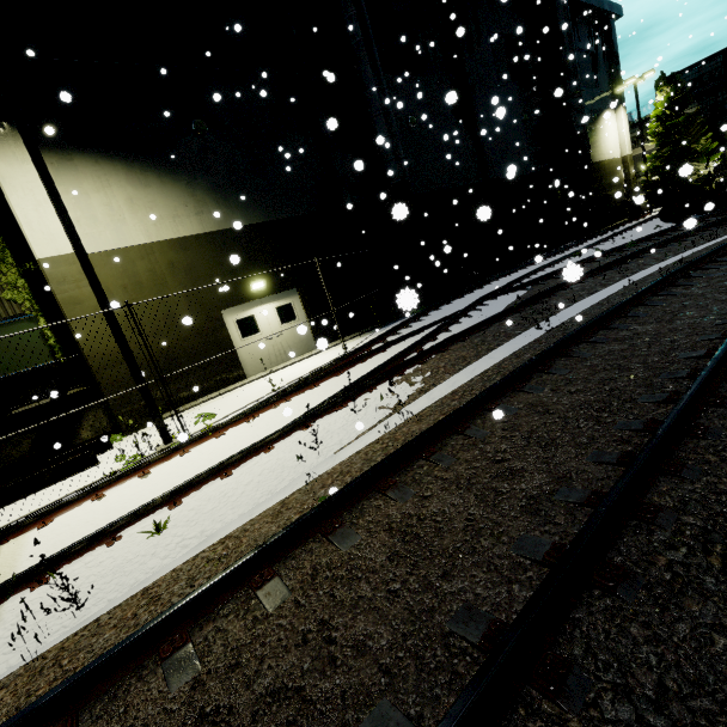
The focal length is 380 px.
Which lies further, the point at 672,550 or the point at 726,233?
the point at 726,233

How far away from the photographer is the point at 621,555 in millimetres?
2420

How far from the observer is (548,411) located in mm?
4523

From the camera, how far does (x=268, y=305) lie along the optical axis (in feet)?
45.8

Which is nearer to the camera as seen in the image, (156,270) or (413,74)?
(156,270)

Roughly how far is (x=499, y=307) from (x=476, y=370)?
498 cm

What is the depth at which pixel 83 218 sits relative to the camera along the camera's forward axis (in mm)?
10719

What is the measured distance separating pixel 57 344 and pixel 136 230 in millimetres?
4188

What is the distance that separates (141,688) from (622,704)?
2885 millimetres

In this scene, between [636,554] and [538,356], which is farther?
[538,356]

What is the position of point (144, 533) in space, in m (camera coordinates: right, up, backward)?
(-2.61, -2.03, -4.59)

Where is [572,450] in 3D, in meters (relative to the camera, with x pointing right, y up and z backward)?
(2.01, -0.84, -3.67)

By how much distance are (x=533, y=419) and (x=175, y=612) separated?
13.0ft

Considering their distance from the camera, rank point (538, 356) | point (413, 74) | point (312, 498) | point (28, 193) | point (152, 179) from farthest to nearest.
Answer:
point (413, 74)
point (152, 179)
point (28, 193)
point (538, 356)
point (312, 498)

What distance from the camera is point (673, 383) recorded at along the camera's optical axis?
4.25 m

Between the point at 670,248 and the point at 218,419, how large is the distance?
1503 centimetres

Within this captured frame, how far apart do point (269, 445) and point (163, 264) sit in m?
8.66

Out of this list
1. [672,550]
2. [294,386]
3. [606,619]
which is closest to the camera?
[606,619]

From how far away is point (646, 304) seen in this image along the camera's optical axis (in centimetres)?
726

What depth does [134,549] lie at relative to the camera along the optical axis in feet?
14.3

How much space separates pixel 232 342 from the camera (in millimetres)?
13121

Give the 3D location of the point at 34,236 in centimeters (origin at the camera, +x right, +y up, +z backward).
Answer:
(-828, 320, -973)

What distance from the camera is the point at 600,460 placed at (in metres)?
3.34
